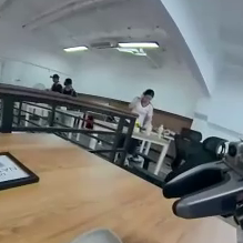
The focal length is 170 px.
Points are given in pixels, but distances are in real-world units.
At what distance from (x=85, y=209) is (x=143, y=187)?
26.7cm

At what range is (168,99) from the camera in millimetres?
5196

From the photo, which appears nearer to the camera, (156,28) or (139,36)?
(156,28)

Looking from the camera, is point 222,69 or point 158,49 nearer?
point 222,69

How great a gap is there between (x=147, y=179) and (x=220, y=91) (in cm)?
428.5

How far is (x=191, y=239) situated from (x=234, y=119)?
4.757 metres

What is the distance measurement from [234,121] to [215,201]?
4.860 m

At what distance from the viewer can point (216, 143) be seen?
1247mm

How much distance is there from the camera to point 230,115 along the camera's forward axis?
4187 mm

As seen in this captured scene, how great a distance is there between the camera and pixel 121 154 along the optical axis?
1.867 m

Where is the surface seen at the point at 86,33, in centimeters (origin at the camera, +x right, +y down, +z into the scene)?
(-100.2, -272.8, 520.8)

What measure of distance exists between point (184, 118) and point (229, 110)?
124.4 centimetres

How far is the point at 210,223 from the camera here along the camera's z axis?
0.387 m

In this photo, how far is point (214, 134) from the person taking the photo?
437.2 cm

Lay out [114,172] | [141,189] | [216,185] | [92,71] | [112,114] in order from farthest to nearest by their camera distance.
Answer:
[92,71] > [112,114] > [114,172] > [141,189] > [216,185]

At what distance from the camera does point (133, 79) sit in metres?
5.753

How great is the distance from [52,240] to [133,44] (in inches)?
193.04

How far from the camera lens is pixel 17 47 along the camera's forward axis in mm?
5181

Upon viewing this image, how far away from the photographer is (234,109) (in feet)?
13.603

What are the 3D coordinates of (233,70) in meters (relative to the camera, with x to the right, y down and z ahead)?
(2.937, -1.537, 4.255)

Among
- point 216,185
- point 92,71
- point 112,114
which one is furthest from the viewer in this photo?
point 92,71

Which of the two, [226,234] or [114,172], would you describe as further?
[114,172]

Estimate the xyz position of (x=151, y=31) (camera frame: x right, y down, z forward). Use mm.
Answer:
(735, -2289, 4294)
